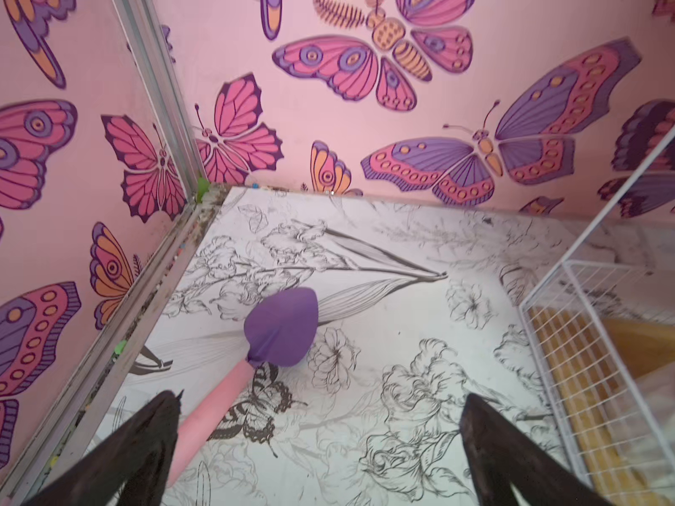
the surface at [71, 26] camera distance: 27.1 centimetres
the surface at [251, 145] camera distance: 46.1 centimetres
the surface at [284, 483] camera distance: 23.0 centimetres
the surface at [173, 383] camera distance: 27.3 centimetres
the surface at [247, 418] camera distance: 25.8 centimetres
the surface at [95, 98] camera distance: 30.4 centimetres
